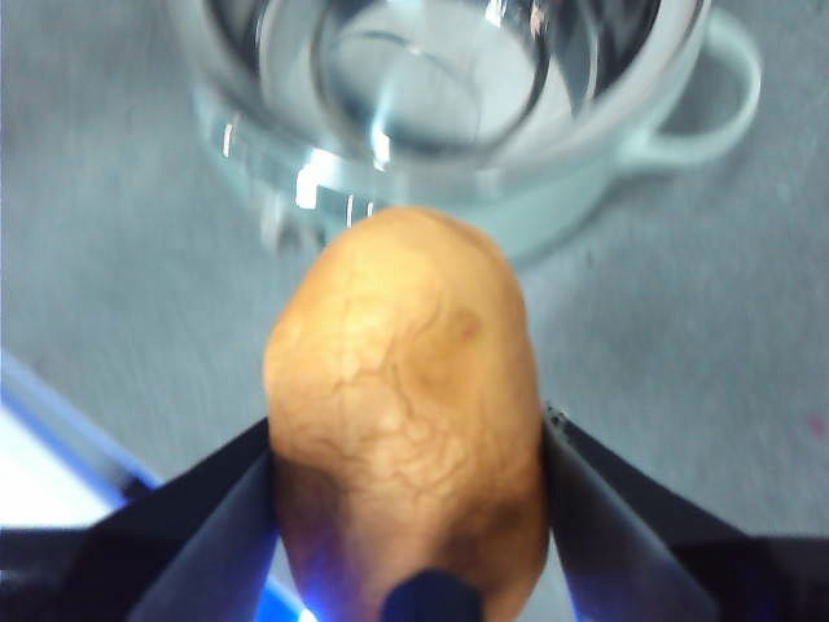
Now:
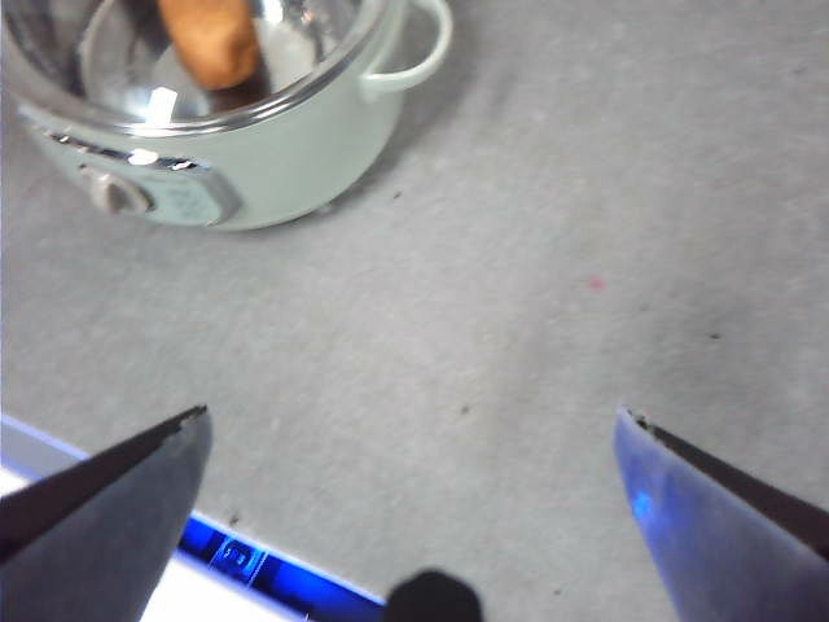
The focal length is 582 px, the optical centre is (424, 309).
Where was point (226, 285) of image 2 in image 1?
hidden
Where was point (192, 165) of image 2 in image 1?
hidden
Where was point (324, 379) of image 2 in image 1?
hidden
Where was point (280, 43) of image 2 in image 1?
[494, 45]
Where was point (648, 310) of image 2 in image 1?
out of view
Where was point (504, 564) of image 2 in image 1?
on the gripper
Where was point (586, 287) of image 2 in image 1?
[804, 424]
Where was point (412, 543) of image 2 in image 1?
out of view
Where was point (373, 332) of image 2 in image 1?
hidden
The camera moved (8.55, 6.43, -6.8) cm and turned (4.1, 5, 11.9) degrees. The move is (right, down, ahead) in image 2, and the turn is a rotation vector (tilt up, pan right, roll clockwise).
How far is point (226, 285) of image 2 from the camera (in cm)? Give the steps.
Same point in image 1: hidden, so can't triangulate
Estimated depth ≈ 41.3 cm
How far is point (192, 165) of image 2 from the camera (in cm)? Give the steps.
Same point in image 1: hidden, so can't triangulate
Estimated depth ≈ 31.6 cm
